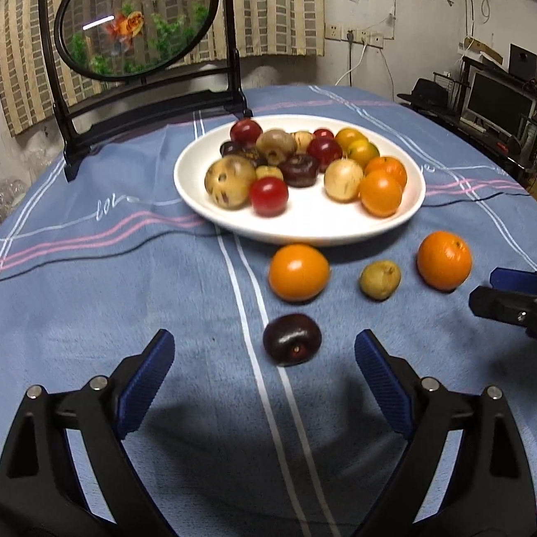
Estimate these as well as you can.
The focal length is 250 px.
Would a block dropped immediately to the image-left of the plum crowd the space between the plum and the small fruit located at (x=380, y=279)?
No
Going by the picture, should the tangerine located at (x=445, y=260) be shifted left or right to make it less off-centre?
Left
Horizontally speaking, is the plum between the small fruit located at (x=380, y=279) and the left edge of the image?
Yes
